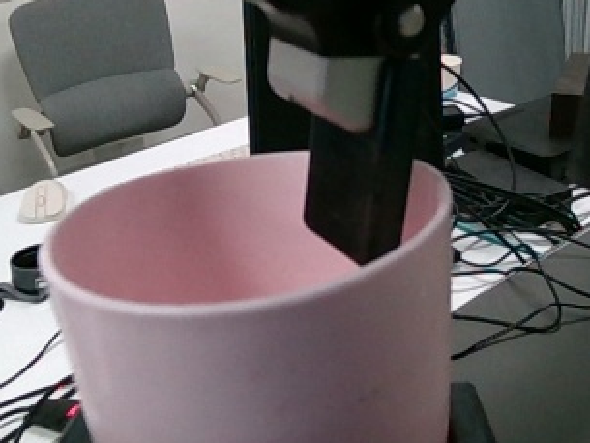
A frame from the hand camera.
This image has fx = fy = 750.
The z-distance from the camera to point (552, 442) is 24.4in.
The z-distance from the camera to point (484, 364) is 28.1in.
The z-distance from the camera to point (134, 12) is 85.2in.
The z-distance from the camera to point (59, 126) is 80.2in.
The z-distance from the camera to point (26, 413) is 28.4in.
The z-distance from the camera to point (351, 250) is 5.6in.
